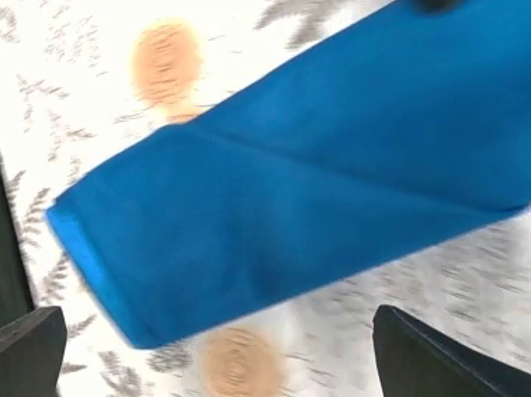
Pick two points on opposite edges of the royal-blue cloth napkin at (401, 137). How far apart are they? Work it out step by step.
True size ≈ 8.5 cm
Opposite edges: (342, 33), (457, 234)
Apparent size = √((457 − 342)² + (234 − 33)²) = 232 px
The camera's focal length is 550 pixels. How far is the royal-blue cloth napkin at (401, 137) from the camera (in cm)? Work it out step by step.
Depth = focal length × true size / apparent size = 550 × 8.5 / 232 = 20.2 cm
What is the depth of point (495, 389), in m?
0.088
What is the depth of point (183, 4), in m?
0.251
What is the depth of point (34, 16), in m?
0.289
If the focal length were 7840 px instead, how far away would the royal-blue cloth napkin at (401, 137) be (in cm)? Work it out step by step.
Depth = focal length × true size / apparent size = 7840 × 8.5 / 232 = 287.2 cm
